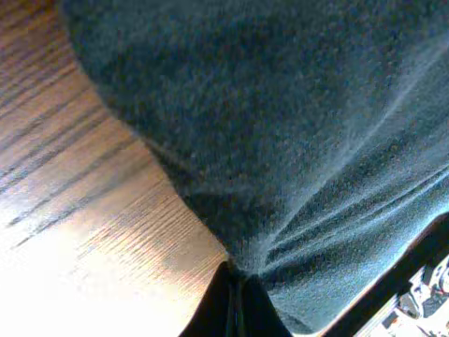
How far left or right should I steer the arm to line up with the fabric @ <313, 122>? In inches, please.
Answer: 0.9 inches right or so.
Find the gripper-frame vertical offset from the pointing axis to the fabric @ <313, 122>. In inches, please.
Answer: Go 1.8 inches up.
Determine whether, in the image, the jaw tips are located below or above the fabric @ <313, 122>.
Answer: The jaw tips appear below the fabric @ <313, 122> in the image.
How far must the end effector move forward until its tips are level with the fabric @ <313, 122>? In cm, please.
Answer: Close to 1.7 centimetres.
